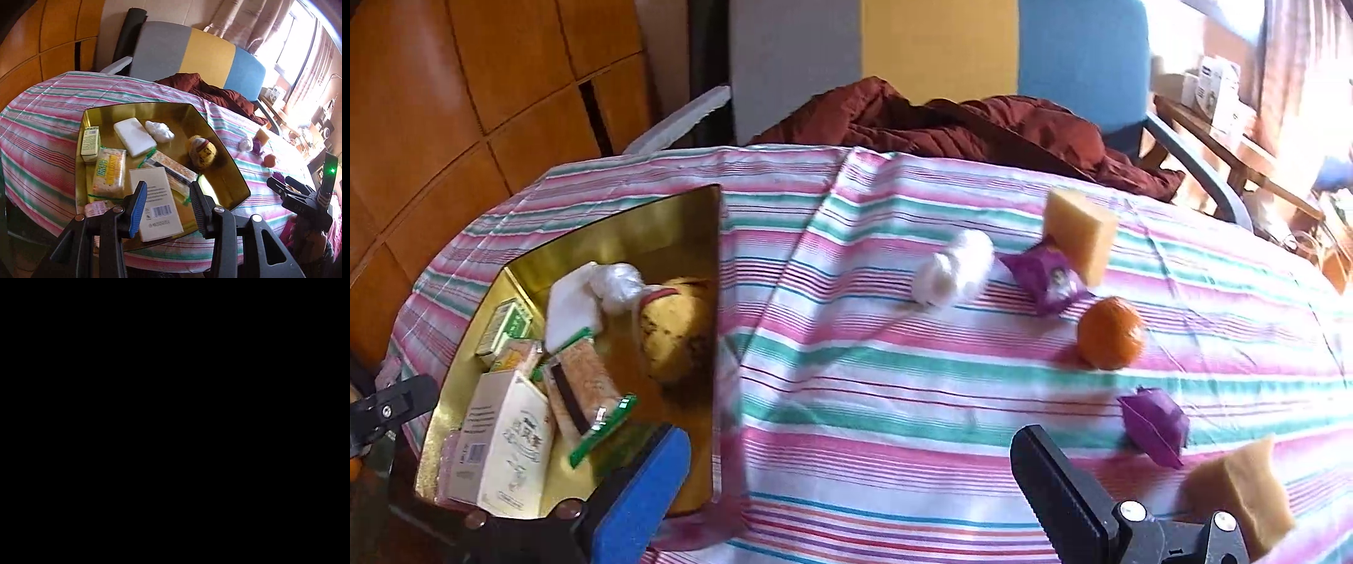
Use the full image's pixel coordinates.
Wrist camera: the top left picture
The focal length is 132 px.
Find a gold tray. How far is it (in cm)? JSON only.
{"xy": [225, 171], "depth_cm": 26.4}
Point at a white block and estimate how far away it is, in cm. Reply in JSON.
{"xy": [134, 137], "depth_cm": 26.6}
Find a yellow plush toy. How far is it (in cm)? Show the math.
Location: (202, 152)
Opposite edges: (190, 159), (213, 144)
Size in pixels = sqrt((213 - 190)^2 + (159 - 144)^2) = 27 px
True size ≈ 5.6 cm
Depth = focal length * true size / size in pixels = 132 * 5.6 / 27 = 27.4 cm
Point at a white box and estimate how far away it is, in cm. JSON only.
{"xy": [156, 201], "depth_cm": 15.5}
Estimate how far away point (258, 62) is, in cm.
75.9
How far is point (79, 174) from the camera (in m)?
0.170
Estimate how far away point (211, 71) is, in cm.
85.5
